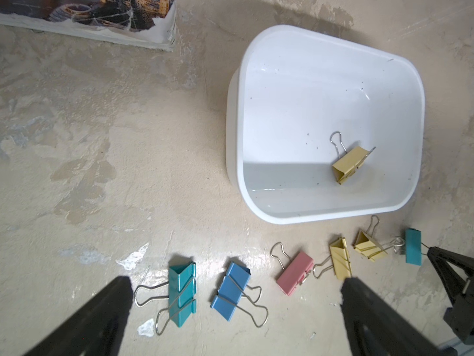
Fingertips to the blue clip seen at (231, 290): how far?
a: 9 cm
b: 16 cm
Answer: b
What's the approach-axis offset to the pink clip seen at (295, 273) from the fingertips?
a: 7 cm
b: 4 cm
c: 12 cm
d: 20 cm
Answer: c
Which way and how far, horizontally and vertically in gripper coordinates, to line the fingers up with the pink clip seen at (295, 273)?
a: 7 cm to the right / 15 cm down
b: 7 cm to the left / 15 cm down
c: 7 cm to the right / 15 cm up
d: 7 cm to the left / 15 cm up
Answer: a
